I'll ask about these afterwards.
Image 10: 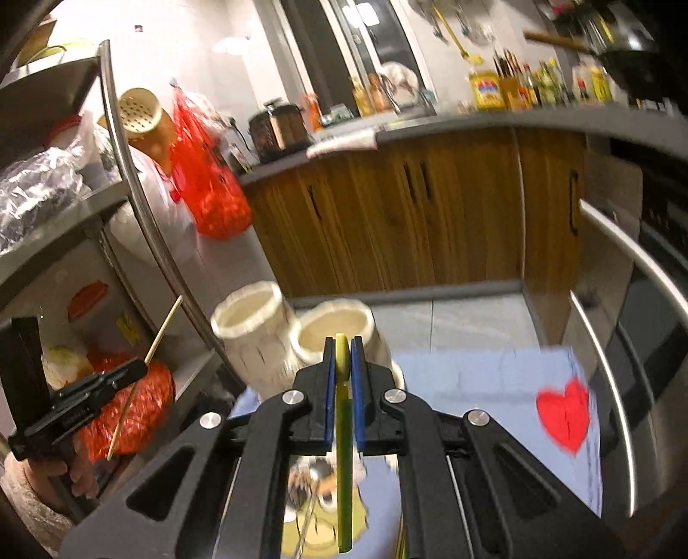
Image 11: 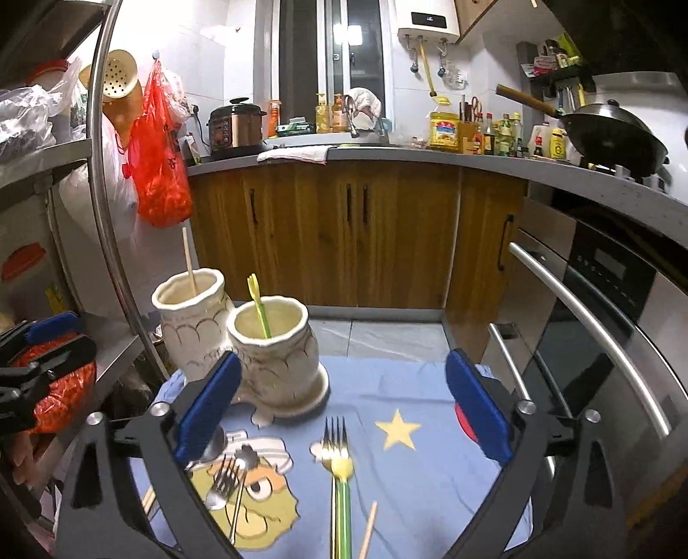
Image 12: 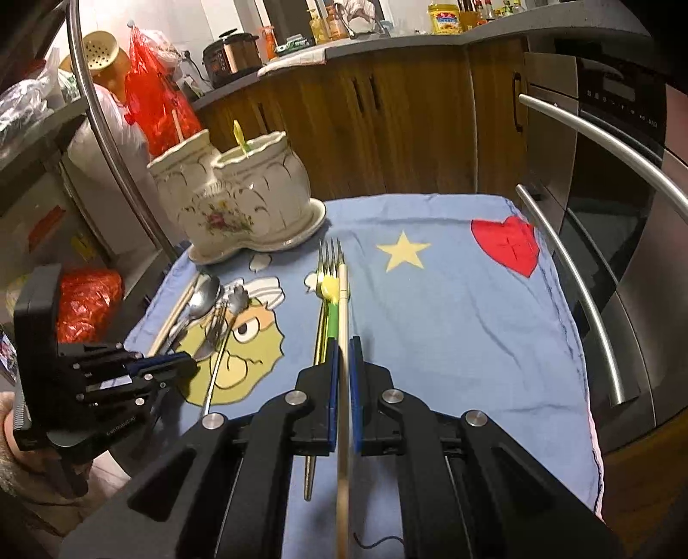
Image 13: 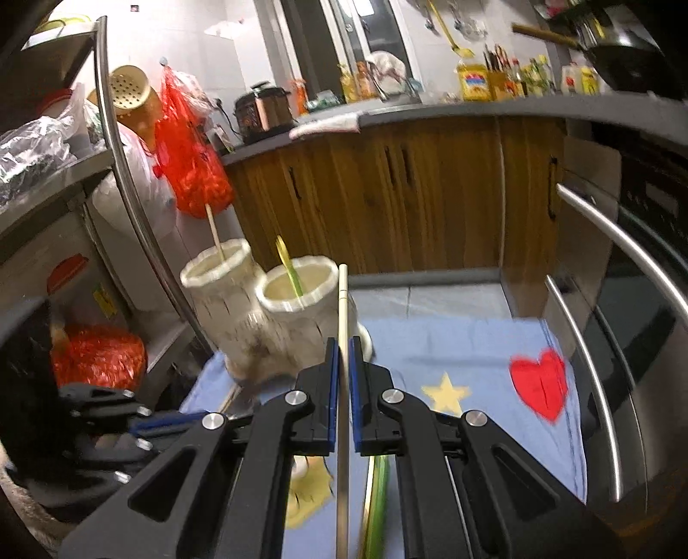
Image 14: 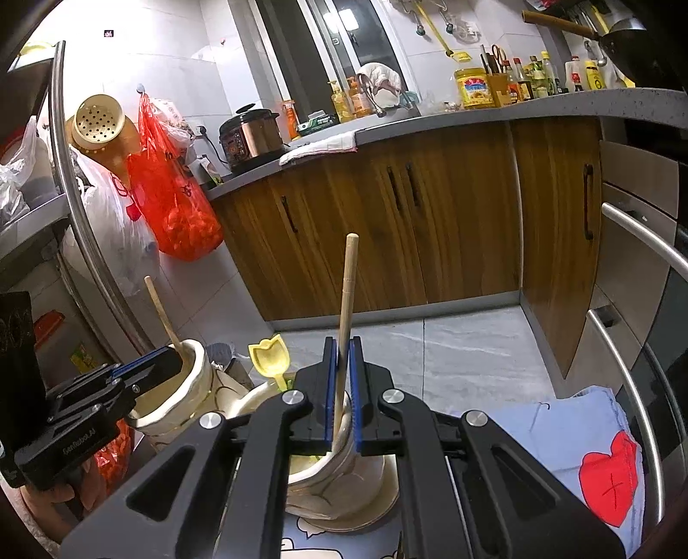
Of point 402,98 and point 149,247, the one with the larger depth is point 402,98.
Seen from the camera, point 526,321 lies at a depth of eight hundred sixty-eight millimetres.
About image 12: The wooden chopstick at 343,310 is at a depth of one hundred thirty-eight millimetres.
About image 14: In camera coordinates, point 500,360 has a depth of seven hundred eighty-seven millimetres.
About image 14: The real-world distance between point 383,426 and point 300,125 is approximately one thousand five hundred eighty-eight millimetres.
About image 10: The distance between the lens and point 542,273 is seven hundred three millimetres.
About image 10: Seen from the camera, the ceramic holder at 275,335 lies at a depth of two hundred forty-four millimetres.
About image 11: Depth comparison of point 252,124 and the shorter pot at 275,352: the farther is point 252,124.
